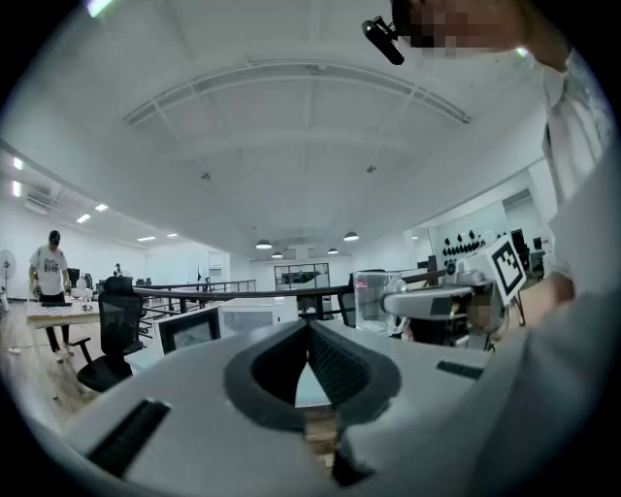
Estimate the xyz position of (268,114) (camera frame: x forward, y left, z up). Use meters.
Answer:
(1.830, 0.679, 2.151)

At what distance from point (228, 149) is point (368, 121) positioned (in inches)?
105.80

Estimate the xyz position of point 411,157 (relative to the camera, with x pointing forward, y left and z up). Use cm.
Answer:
(276.7, -242.9, 214.2)

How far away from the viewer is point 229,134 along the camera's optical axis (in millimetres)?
2038

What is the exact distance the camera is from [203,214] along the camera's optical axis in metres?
3.394

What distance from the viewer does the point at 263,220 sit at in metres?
5.480

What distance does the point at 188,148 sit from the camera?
1.993 metres

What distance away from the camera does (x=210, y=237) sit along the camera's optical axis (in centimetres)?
389.6

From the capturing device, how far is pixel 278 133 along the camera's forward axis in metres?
2.239

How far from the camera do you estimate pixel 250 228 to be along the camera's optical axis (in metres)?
5.957

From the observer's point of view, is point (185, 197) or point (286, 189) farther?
point (286, 189)

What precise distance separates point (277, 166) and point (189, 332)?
345.7 cm

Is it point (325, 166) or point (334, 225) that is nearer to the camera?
point (325, 166)

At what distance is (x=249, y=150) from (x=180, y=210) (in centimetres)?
201.7

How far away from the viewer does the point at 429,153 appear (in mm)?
2548

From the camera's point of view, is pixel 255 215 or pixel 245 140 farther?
pixel 255 215

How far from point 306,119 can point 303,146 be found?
596mm
